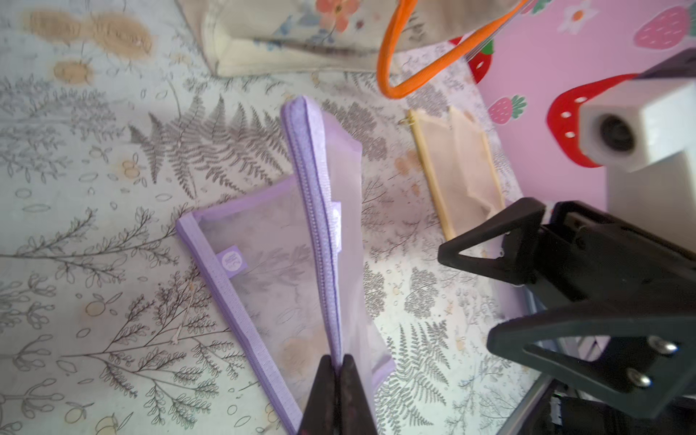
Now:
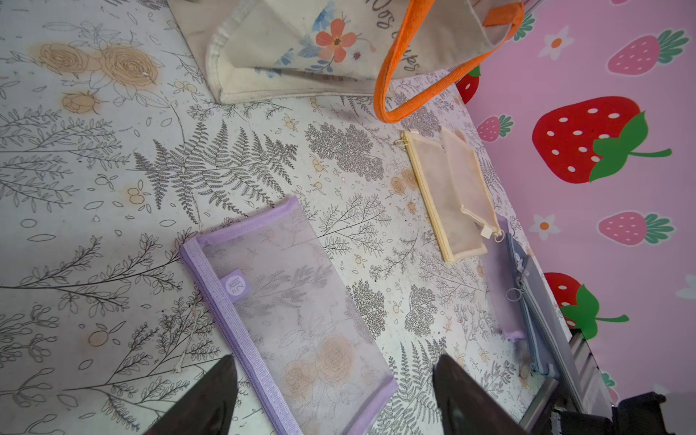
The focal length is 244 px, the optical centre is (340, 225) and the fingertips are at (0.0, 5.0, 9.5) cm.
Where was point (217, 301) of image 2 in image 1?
[213, 276]
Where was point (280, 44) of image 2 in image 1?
[277, 10]
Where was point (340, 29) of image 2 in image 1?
out of view
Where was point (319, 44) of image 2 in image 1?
[320, 11]
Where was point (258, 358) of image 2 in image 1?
[254, 333]
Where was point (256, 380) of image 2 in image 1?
[252, 354]
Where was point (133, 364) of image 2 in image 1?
[130, 334]
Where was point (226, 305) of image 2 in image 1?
[222, 280]
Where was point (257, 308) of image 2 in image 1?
[255, 284]
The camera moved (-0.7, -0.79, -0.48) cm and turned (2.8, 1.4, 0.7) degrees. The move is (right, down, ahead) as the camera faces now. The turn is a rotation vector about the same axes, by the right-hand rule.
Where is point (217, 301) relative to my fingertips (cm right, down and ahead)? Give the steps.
Same point in image 1: (213, 276)
Lens distortion: small
Corrected for the turn = (213, 276) rotated by (-2.8, -1.4, -0.7) degrees = (204, 291)
Parallax in x = 204 - 217 = -13 px
Pixels from centre = 204 - 340 = -136 px
Depth = (focal length × move right - pixels from centre × move ahead) / parallax = (244 × (-0.7) - (-136) × (-0.48)) / (-13) = (-170.8 - 65.28) / (-13) = -236.08 / (-13) = 18.2 cm
Right of the camera ≈ -9.1 cm
Down from the camera ≈ 5.3 cm
From the fingertips = (right, down, depth) - fingertips = (-9.1, 5.3, 18.2) - (0.0, 5.0, 9.5) = (-9.1, 0.3, 8.7) cm
Between the fingers? no
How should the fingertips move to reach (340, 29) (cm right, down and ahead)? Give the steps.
Same point in image 1: out of view, so can't triangulate
Estimated depth ≈ 23.7 cm
Right of the camera ≈ 0.0 cm
Down from the camera ≈ -17.9 cm
From the fingertips = (right, down, depth) - fingertips = (0.0, -17.9, 23.7) - (0.0, 5.0, 9.5) = (0.0, -22.9, 14.2) cm
Between the fingers? no
